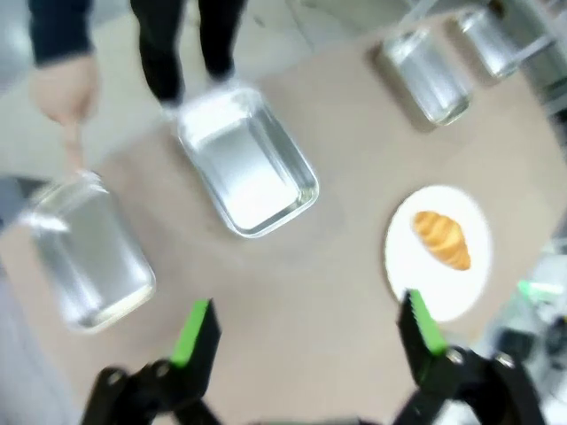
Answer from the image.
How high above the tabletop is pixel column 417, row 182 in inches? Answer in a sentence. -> It's 0.0 inches up.
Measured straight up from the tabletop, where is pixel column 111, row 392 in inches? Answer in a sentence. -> It's 13.7 inches up.
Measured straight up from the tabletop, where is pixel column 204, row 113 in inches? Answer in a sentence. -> It's 1.5 inches up.
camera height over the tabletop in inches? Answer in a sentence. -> It's 17.4 inches up.
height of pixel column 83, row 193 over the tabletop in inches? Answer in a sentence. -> It's 1.0 inches up.
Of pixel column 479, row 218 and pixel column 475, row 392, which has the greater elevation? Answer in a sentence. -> Pixel column 475, row 392 is higher.
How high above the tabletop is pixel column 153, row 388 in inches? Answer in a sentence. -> It's 13.4 inches up.
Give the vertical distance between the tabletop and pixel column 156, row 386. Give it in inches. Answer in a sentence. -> Its height is 13.4 inches.
